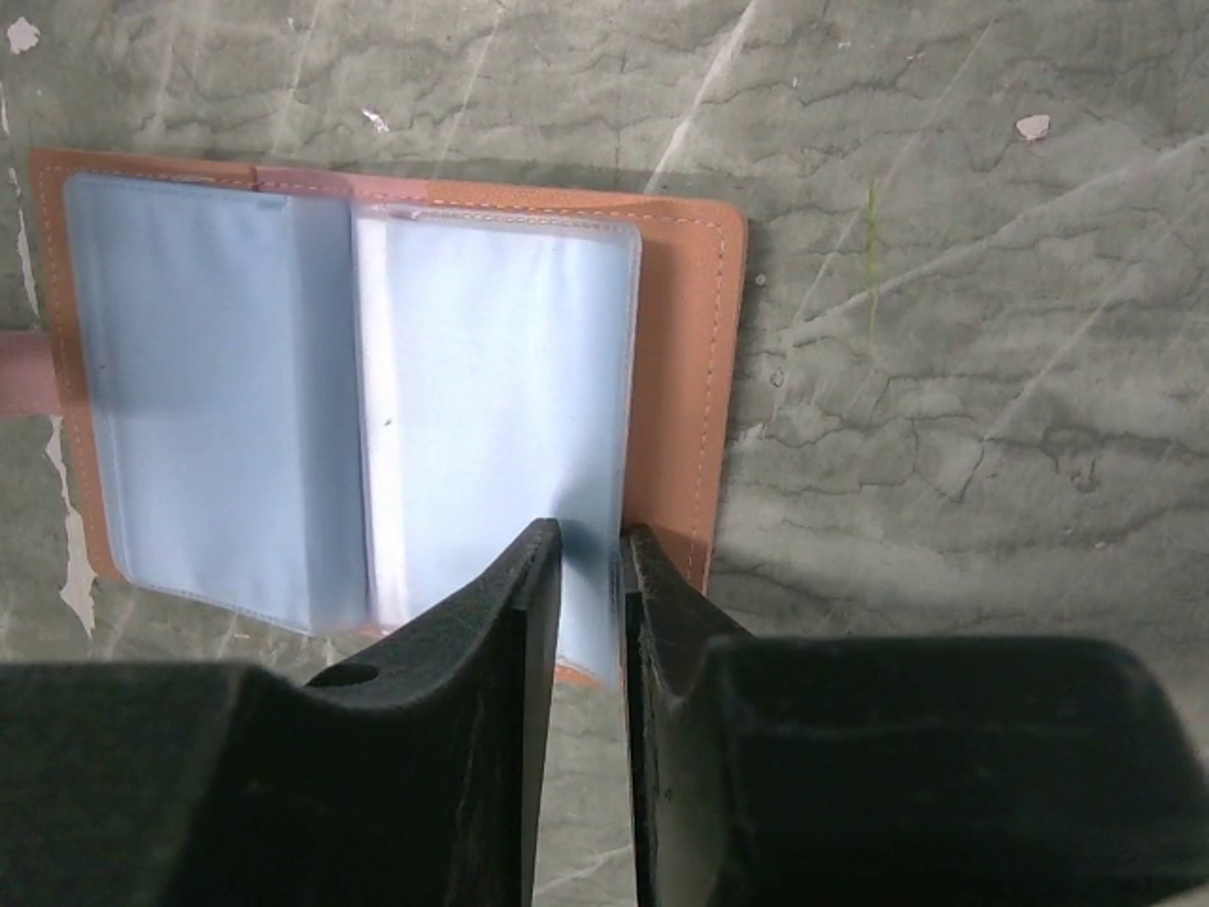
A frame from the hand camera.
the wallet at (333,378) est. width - 3.9 inches.
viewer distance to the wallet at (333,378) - 5.9 inches.
